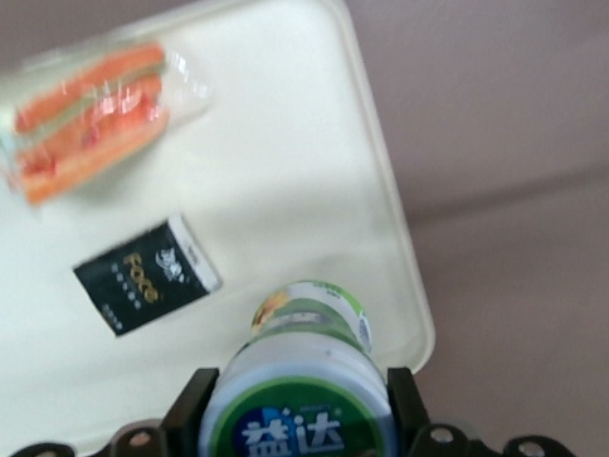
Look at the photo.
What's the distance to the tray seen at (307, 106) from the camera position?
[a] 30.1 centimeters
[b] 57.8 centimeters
[a]
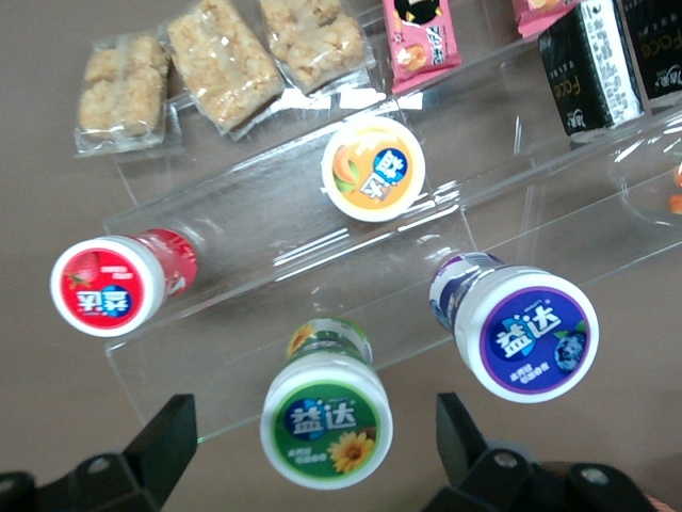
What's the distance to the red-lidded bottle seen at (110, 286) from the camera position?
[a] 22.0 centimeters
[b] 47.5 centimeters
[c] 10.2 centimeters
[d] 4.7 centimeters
[a]
